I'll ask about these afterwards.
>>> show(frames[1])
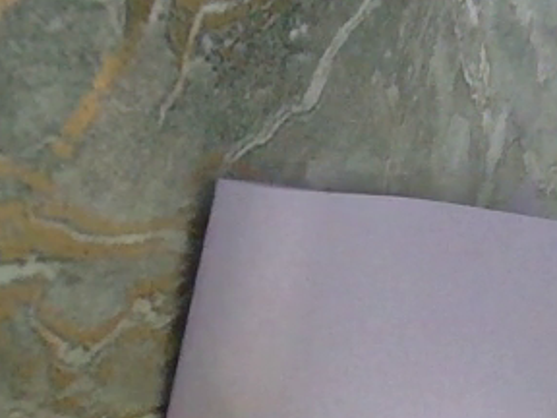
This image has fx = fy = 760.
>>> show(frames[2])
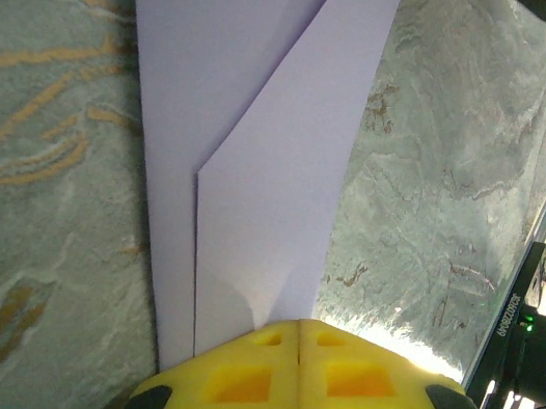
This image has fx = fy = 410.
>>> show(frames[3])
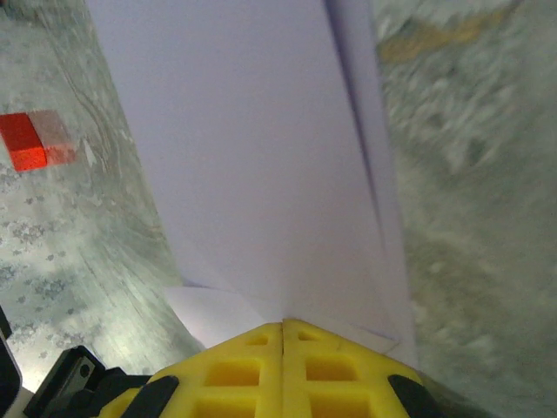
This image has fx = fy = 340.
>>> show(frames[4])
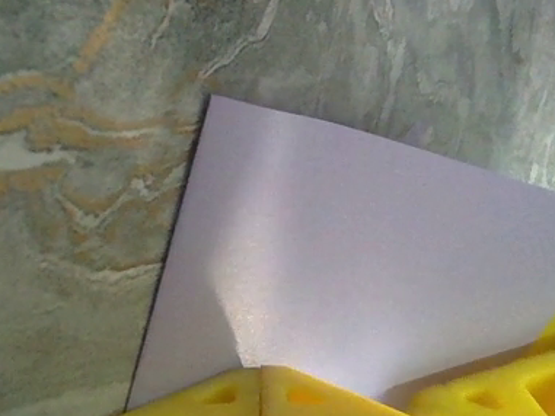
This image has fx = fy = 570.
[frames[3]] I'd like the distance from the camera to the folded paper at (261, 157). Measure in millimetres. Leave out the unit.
82
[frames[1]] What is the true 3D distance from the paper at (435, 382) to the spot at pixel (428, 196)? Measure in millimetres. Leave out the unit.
24
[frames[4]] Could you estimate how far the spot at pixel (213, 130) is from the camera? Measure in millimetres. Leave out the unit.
71
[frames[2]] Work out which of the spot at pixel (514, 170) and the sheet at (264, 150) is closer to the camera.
sheet at (264, 150)
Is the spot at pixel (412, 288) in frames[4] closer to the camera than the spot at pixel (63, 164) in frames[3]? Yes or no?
Yes.
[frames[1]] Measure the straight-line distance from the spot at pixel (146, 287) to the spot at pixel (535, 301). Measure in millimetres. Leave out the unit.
59
